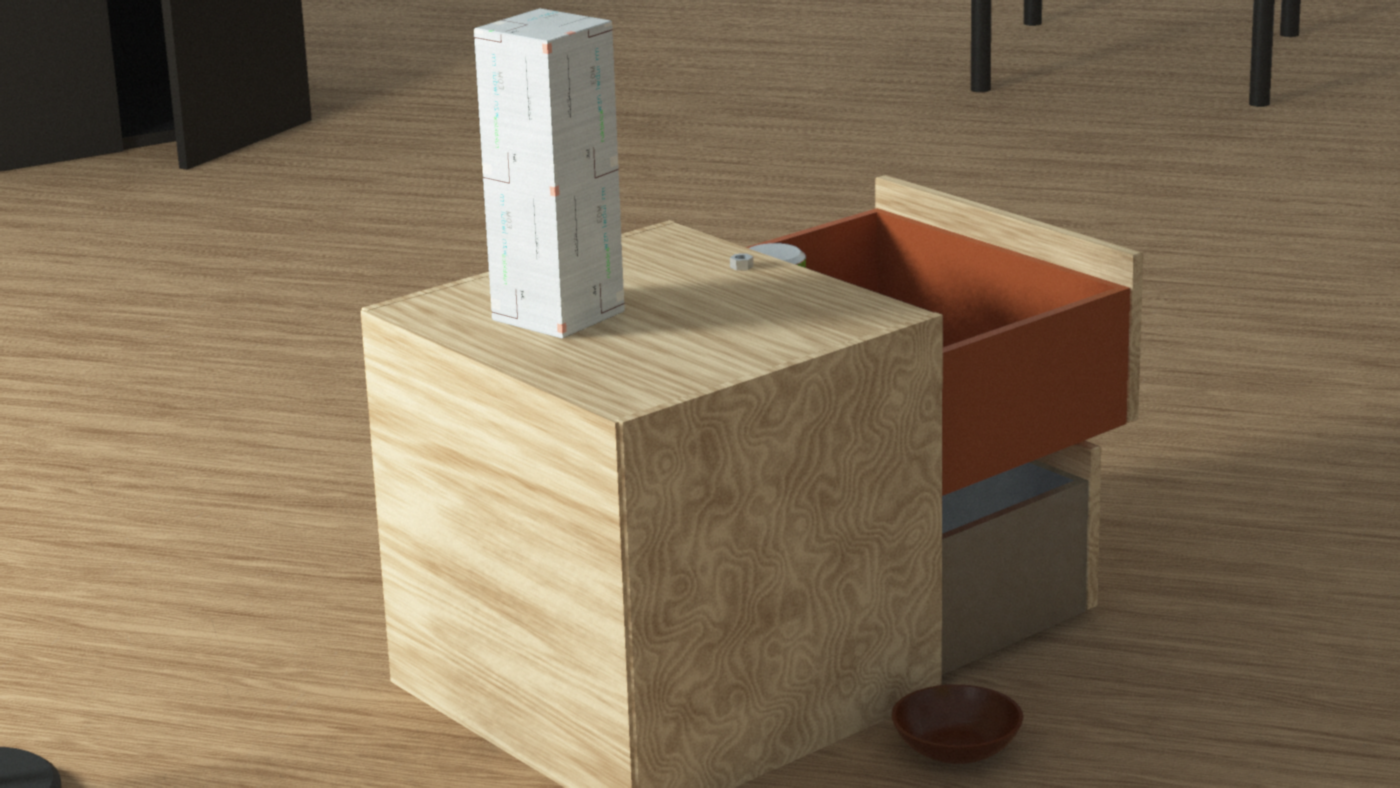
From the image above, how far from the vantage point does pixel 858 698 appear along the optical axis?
2.083 m

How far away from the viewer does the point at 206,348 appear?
2.921 meters

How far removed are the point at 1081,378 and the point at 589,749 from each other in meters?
0.504

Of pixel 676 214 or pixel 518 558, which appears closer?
pixel 518 558

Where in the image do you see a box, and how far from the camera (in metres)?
(550, 170), 1.962 metres

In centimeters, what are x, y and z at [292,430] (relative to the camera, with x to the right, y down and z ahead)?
(-40.1, 3.6, 269.7)

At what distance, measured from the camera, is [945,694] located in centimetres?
209.6

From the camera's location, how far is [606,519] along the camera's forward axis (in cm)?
189.1

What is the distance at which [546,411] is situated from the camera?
1914 mm

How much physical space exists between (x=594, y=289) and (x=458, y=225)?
1.289 metres

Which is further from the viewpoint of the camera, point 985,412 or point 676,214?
point 676,214

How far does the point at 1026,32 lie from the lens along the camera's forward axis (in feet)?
13.350

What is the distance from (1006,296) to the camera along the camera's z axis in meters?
2.284

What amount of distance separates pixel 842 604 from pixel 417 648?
0.346m

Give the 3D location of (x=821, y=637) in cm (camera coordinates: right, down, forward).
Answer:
(9.0, 18.1, 203.8)

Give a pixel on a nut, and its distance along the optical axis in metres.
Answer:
[741,262], 2.135 metres

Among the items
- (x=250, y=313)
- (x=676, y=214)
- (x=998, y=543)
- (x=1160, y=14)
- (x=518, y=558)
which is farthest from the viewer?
(x=1160, y=14)

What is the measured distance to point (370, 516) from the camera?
2.498 metres

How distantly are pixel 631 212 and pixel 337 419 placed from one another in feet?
2.299
